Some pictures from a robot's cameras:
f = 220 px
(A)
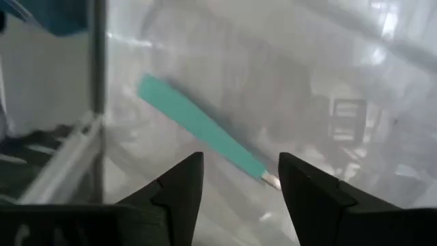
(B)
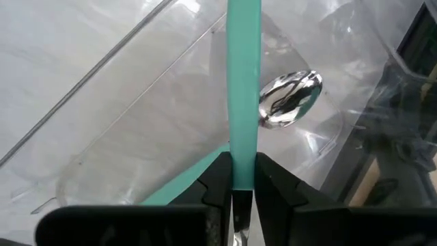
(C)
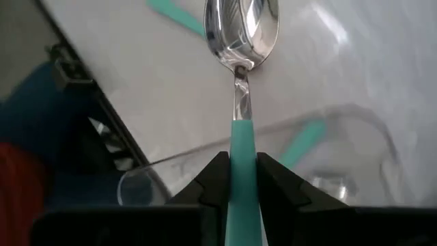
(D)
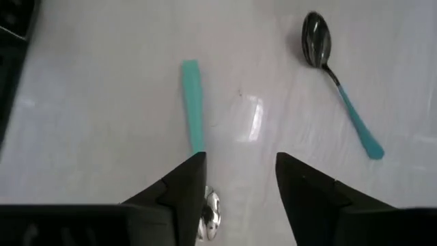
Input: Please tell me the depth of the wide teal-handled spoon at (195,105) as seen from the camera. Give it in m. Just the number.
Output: 0.24
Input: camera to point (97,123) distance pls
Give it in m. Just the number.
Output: 0.24
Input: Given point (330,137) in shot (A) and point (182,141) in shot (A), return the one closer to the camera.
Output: point (330,137) in shot (A)
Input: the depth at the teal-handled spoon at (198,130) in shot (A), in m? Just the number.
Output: 0.16
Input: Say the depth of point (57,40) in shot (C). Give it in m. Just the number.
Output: 0.38
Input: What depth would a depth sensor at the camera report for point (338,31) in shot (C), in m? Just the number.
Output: 0.24
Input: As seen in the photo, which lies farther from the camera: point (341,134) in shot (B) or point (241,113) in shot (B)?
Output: point (341,134) in shot (B)
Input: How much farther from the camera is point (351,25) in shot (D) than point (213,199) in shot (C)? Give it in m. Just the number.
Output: 0.22
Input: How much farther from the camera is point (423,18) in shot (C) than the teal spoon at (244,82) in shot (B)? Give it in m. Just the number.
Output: 0.13
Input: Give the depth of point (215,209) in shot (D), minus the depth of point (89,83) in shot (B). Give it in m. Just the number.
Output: 0.08
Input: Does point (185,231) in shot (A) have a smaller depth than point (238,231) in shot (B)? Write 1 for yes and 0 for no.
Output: 1
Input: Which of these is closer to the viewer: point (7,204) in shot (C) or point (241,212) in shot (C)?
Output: point (241,212) in shot (C)
